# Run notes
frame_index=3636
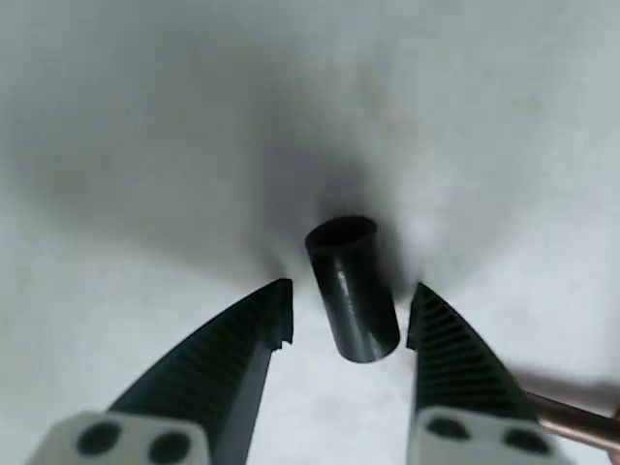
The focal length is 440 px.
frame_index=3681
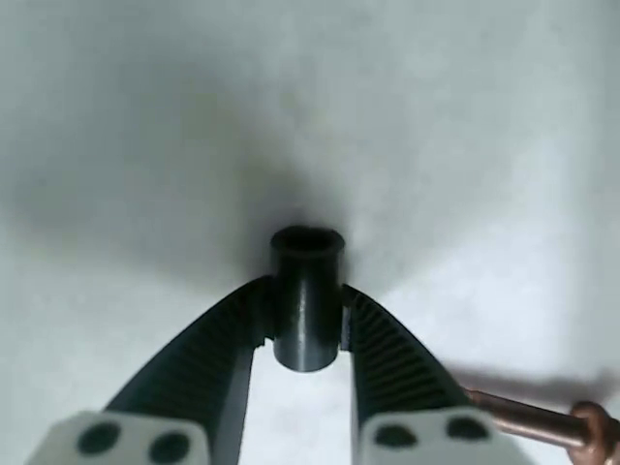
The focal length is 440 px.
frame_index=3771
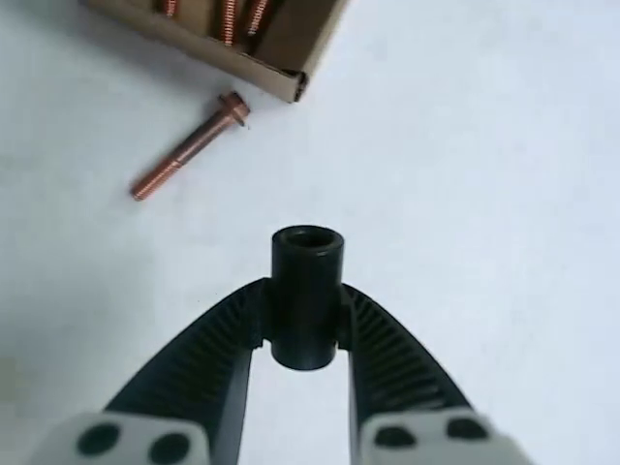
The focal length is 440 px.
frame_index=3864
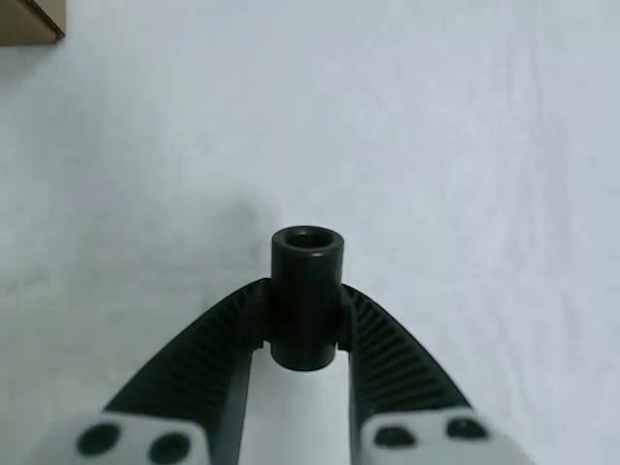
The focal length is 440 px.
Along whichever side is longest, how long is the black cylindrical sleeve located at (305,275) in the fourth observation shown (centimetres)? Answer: 4.3 cm
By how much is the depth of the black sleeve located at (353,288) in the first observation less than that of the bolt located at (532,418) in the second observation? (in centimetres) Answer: 2.5 cm
